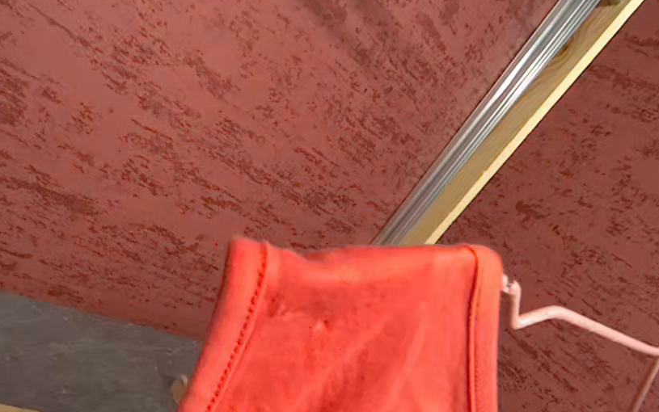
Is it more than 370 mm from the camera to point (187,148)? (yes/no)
yes
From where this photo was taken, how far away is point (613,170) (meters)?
It's roughly 0.838 m from the lens.
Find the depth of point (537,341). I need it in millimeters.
I'd estimate 802 mm.
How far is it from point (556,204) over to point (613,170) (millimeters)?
Approximately 77 mm.
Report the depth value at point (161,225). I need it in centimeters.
Close to 67.3 cm.
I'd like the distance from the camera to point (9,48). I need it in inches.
Roughly 18.7 in.
